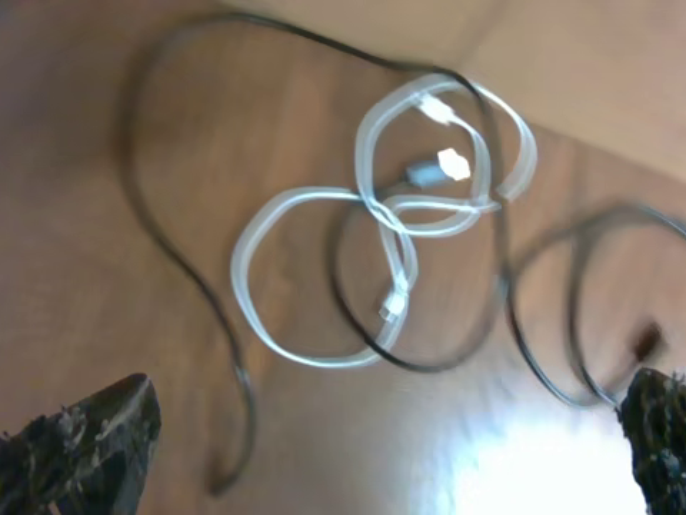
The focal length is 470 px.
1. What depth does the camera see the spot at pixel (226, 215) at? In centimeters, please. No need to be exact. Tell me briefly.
The camera sees the spot at pixel (226, 215) at a depth of 33 centimeters.
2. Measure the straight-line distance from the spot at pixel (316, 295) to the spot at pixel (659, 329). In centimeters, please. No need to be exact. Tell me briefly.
From the spot at pixel (316, 295) to the spot at pixel (659, 329) it is 27 centimeters.
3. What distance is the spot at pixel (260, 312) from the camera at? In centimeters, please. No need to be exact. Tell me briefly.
Measured from the camera, the spot at pixel (260, 312) is 32 centimeters away.
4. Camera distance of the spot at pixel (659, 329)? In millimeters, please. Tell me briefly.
Measured from the camera, the spot at pixel (659, 329) is 349 millimeters away.
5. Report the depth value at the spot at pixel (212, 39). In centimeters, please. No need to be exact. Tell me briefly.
The depth of the spot at pixel (212, 39) is 34 centimeters.
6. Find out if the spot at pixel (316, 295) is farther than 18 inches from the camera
no
